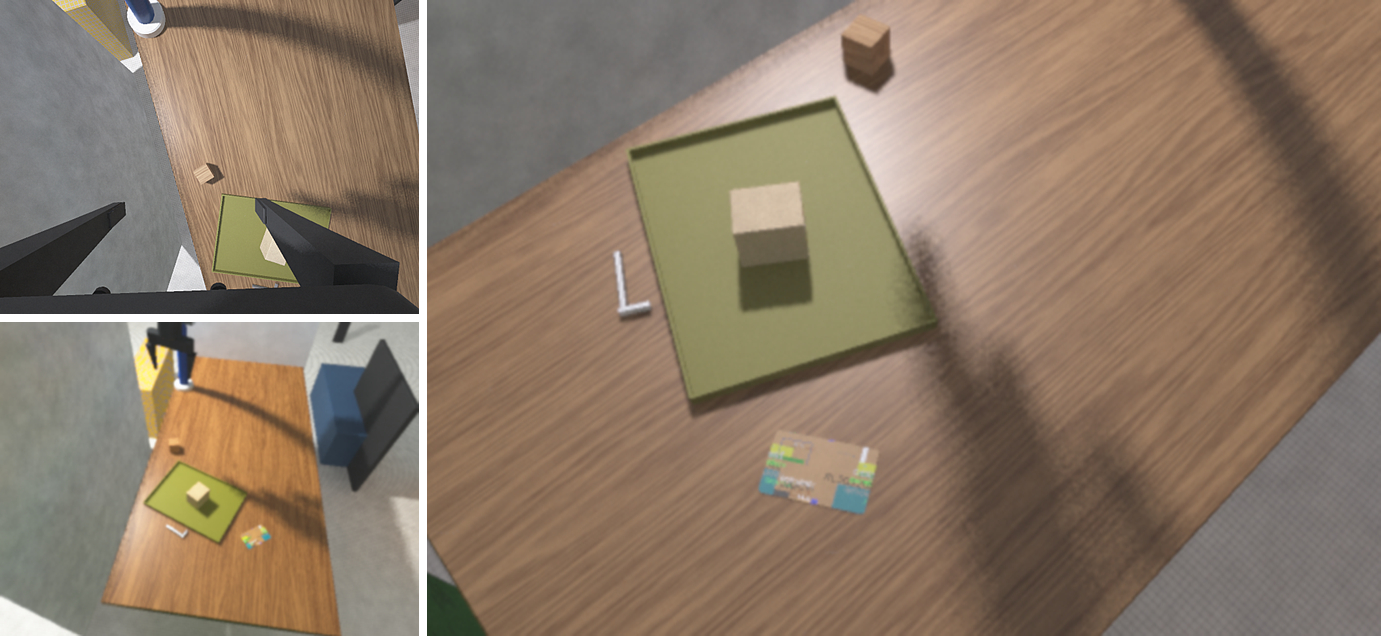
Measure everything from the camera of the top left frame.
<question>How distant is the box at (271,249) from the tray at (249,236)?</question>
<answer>Somewhere around 67 mm.</answer>
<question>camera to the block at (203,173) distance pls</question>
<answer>I'd estimate 419 mm.</answer>
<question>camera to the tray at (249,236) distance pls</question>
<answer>It's about 463 mm away.</answer>
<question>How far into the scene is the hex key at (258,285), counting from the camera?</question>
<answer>Close to 470 mm.</answer>
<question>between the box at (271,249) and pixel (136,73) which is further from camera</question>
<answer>That would be pixel (136,73).</answer>
